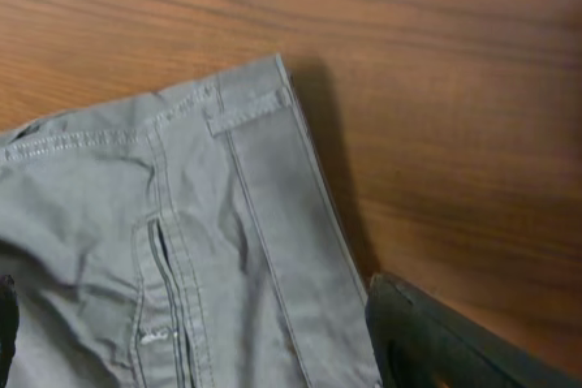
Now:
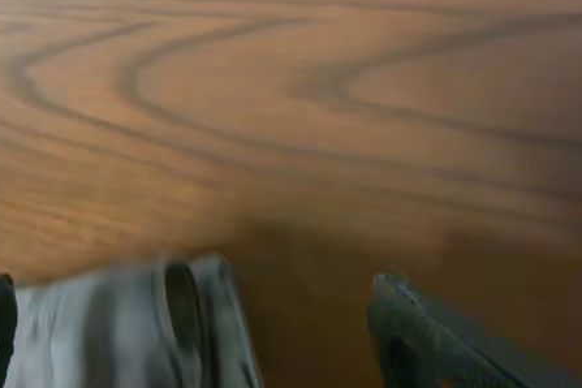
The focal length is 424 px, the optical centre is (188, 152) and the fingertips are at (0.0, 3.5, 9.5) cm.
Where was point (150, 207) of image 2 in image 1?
[230, 52]
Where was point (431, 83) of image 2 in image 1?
out of view
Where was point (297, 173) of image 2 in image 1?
[321, 32]
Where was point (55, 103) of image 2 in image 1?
out of view
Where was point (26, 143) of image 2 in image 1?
[138, 20]
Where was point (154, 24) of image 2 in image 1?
out of view
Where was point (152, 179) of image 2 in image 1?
[230, 37]
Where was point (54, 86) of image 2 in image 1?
out of view
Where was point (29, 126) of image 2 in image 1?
[138, 9]
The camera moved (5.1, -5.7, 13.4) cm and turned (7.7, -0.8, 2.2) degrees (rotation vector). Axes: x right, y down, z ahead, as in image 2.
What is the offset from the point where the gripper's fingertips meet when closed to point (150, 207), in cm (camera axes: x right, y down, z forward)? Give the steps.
Same point in image 1: (230, 52)
Lens distortion: small
Without the rotation = (230, 52) rotated by (-7.7, 0.8, -2.2) degrees = (232, 109)
Parallax in y = 109 - 207 = -98 px
Pixels from centre = 109 - 152 = -43 px
Depth = (focal length * move down - pixels from centre * move ahead) / parallax = (424 * (-5.7) - (-43) * 13.4) / (-98) = (-2416.8 - (-576.2)) / (-98) = -1840.6 / (-98) = 18.8 cm
Right of the camera = (x - centre x) * depth / focal length = (150 - 188) * 18.8 / 424 = -1.7 cm
Down from the camera = (y - centre y) * depth / focal length = (207 - 152) * 18.8 / 424 = 2.4 cm
From the fingertips = (right, down, depth) - fingertips = (-1.7, 2.4, 18.8) - (0.0, 3.5, 9.5) = (-1.7, -1.1, 9.3) cm
Is that point where the fingertips would close? no
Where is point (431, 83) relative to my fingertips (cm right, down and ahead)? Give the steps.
Same point in image 1: out of view, so can't triangulate
Estimated depth: about 17.0 cm
Right of the camera = (x - centre x) * depth / focal length = (431 - 188) * 17.0 / 424 = 9.7 cm
Down from the camera = (y - centre y) * depth / focal length = (83 - 152) * 17.0 / 424 = -2.8 cm
From the fingertips = (right, down, depth) - fingertips = (9.7, -2.8, 17.0) - (0.0, 3.5, 9.5) = (9.7, -6.3, 7.5) cm
Is that point where the fingertips would close? no
